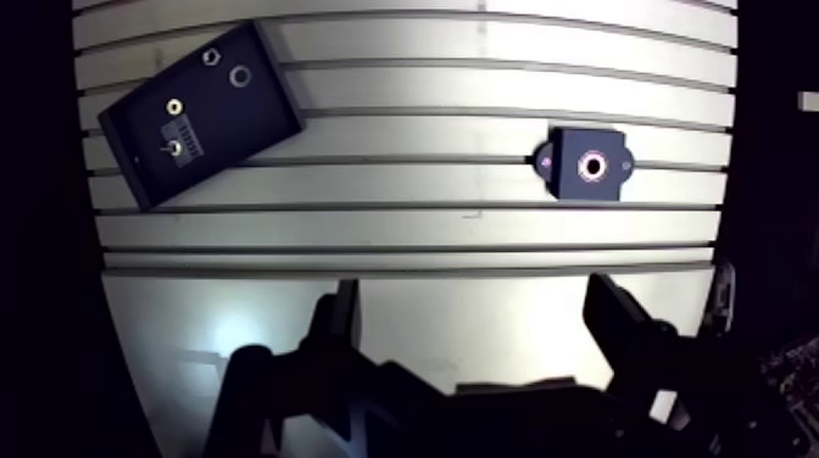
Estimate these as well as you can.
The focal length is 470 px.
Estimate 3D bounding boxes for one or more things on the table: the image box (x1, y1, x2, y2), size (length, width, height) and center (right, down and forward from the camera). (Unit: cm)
- dark blue tray: [99, 22, 305, 211]; [20.4, 13.0, 2.9]; [-22.2, -11.8, 44.2] cm

